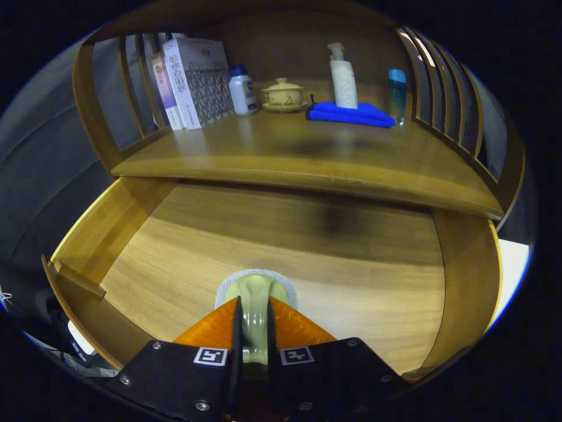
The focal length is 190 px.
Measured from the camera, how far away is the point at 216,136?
242 millimetres

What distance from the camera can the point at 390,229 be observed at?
0.701 feet

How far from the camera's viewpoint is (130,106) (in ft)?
0.705

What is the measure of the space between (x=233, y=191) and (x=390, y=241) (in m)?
0.246

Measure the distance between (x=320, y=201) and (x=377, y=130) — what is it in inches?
5.53

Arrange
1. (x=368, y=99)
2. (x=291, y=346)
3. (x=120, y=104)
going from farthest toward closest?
1. (x=368, y=99)
2. (x=120, y=104)
3. (x=291, y=346)

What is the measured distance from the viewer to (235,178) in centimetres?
15.9

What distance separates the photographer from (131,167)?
21.4 centimetres

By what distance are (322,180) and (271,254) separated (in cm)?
11.6

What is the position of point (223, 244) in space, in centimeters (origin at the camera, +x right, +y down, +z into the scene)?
(-7.0, 4.7, 22.4)

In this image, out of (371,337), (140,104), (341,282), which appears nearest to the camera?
(371,337)

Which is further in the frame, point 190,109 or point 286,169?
point 190,109

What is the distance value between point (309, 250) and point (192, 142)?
9.04 inches

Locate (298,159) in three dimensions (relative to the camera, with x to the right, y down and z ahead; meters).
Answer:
(0.016, -0.050, 0.157)

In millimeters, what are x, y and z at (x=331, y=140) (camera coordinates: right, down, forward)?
(56, -85, 187)

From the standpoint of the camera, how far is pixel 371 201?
0.840 ft

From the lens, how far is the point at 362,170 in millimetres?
136

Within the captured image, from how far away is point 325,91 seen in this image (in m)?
0.356

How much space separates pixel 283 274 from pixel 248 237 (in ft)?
0.232

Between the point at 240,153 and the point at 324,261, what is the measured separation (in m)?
0.154

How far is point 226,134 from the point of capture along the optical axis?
24.4 centimetres

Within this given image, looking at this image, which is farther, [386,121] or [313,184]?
[386,121]

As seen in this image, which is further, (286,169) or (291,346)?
(286,169)
